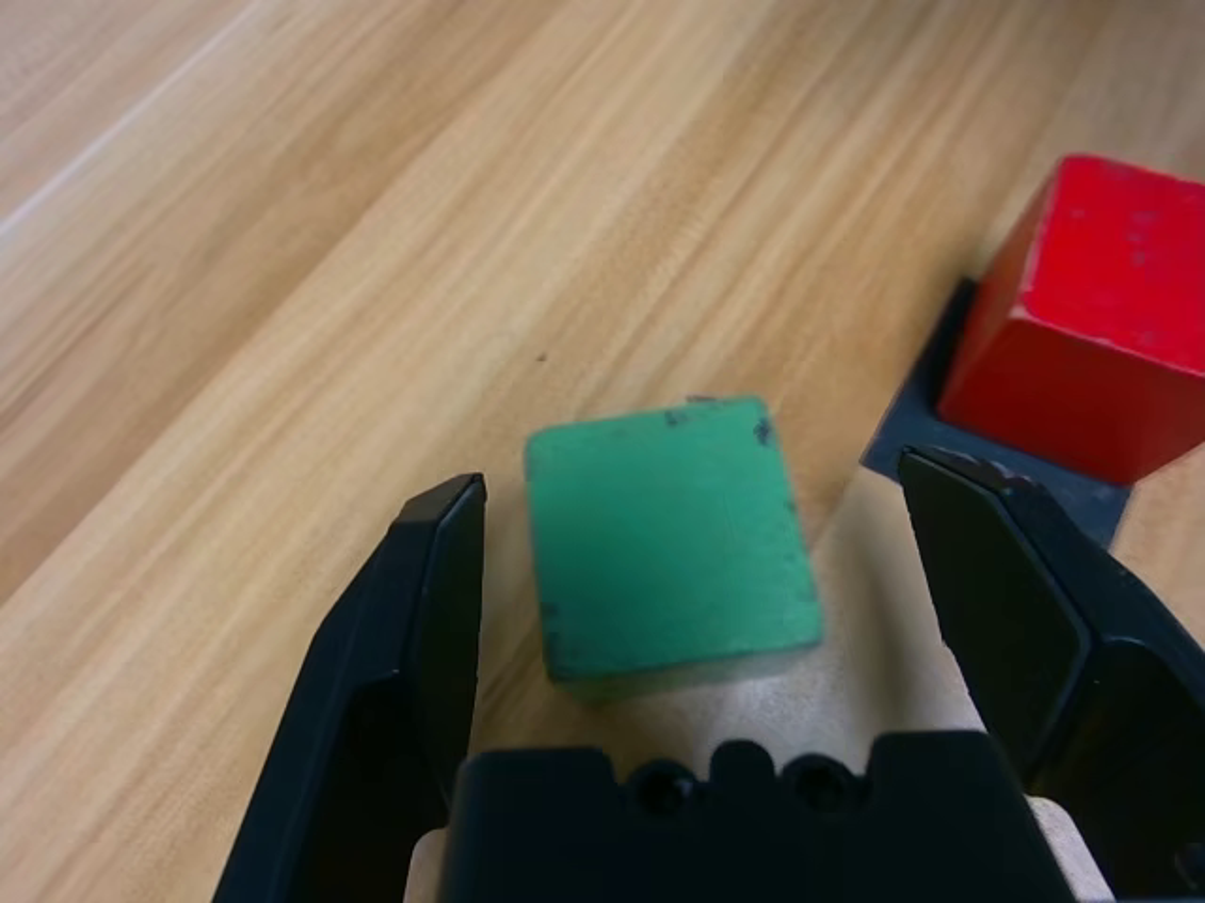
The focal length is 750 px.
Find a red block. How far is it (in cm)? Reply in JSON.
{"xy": [1077, 367], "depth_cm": 13.3}
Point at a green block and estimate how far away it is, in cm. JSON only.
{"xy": [671, 555], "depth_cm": 11.9}
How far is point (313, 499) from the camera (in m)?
0.16
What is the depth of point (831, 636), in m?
0.15
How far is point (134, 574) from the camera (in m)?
0.15
